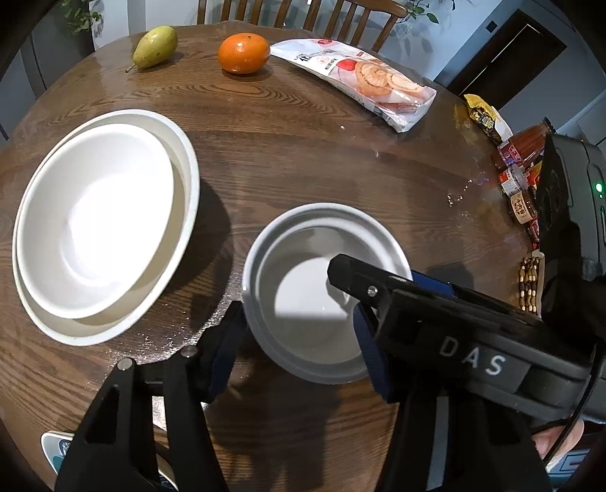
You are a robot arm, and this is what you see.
How far into the scene is pixel (210, 152), counting from the camera? 6.6 inches.
Is pixel (350, 377) in front of pixel (172, 370), as seen from the camera? (yes/no) No.
Say which is more distant from the camera: pixel (276, 309) or pixel (166, 253). Pixel (276, 309).
